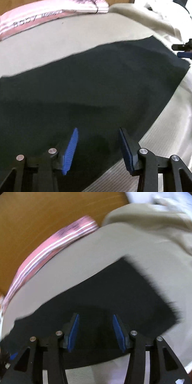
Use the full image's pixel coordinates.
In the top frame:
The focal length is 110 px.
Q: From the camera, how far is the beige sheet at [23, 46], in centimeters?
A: It's roughly 25.2 centimeters from the lens.
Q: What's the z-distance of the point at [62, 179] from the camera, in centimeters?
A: The camera is 9.7 centimeters from the point at [62, 179].
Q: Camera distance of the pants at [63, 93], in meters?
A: That's 0.162 meters.
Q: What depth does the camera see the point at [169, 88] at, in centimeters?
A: 20.6 centimeters, roughly.
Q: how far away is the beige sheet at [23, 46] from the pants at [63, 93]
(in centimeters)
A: Roughly 23.1 centimeters in a straight line.
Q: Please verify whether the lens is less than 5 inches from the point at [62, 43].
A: no
